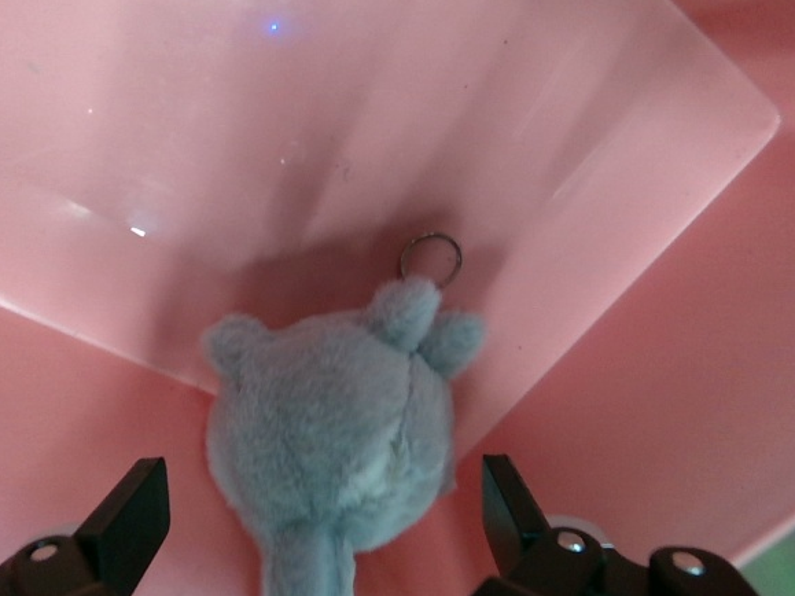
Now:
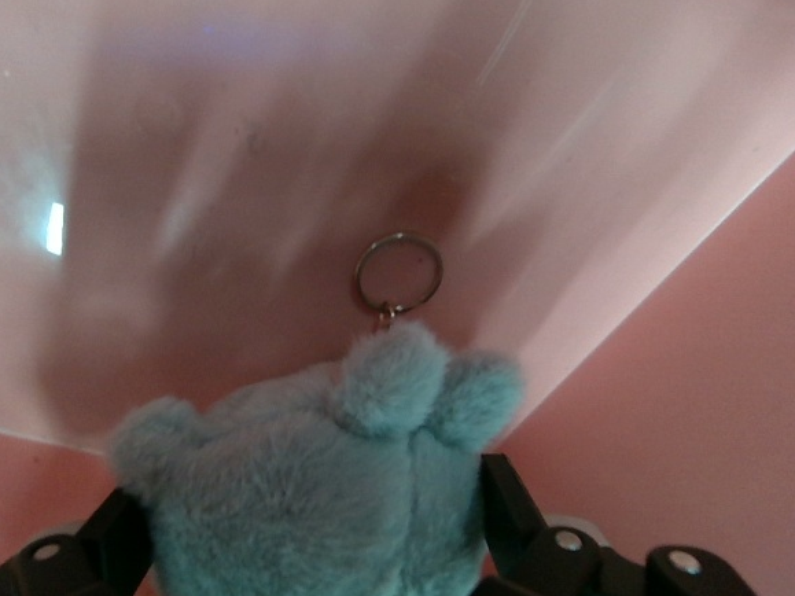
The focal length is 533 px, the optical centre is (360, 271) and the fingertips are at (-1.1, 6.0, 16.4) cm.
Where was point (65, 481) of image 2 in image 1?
[200, 410]
